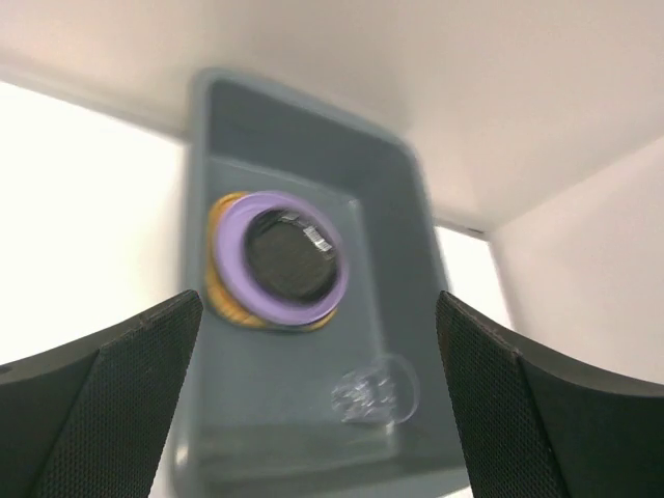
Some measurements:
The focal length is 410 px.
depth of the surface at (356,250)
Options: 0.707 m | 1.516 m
0.707 m
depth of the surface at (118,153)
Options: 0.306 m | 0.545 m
0.545 m
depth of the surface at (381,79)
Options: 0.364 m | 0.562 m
0.562 m
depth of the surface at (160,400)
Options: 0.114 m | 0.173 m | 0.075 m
0.114 m
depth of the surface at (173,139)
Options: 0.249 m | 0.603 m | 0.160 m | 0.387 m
0.603 m
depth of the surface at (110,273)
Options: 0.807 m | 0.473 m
0.473 m
